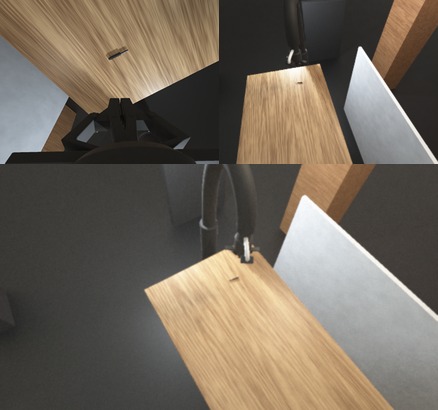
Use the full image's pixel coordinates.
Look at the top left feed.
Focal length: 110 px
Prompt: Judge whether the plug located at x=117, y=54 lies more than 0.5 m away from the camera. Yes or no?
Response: No

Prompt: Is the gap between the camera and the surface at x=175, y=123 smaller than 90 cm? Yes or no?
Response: No

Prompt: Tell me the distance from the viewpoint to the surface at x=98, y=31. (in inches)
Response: 9.0 in

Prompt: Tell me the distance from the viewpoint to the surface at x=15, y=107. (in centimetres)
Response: 47.2 cm

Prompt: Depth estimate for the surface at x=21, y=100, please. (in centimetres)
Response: 50.8 cm

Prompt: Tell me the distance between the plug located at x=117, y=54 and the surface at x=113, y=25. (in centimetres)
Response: 6.1 cm

